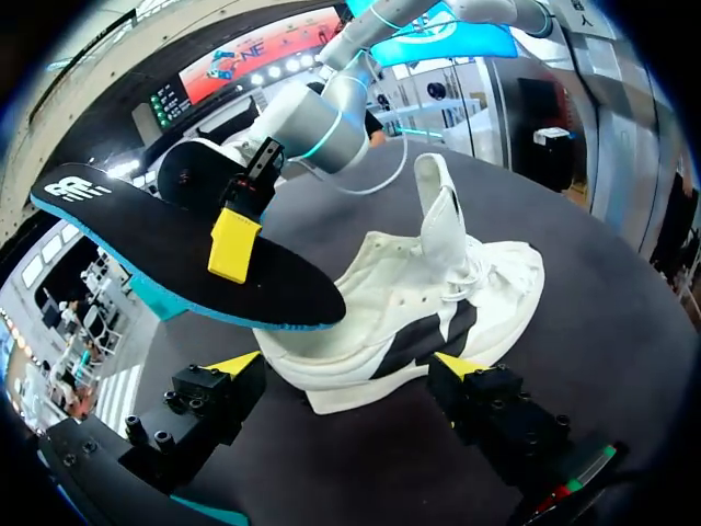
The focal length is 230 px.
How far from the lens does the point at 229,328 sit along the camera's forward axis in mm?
344

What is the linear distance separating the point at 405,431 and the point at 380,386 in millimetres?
50

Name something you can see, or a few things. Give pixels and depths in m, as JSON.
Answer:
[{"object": "shoe", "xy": [438, 308], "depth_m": 0.154}]

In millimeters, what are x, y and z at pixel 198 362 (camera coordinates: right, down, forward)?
(-249, 156, 305)

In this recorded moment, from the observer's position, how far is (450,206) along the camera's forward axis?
0.362ft

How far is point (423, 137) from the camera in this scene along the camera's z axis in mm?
3653

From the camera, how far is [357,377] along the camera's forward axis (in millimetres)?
166

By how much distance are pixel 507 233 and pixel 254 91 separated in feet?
20.95

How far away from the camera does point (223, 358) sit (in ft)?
0.97

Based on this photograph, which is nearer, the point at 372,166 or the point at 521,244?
the point at 521,244

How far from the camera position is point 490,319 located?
0.531 ft

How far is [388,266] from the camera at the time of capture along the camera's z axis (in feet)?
0.61

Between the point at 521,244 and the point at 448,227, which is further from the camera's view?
the point at 521,244

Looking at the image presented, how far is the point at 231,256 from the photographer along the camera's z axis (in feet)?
0.36

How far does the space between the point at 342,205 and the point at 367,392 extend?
1.445 ft

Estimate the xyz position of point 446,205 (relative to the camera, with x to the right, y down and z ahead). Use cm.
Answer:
(5.0, -3.2, 10.8)

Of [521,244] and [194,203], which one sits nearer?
[194,203]

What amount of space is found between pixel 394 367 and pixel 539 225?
324 mm
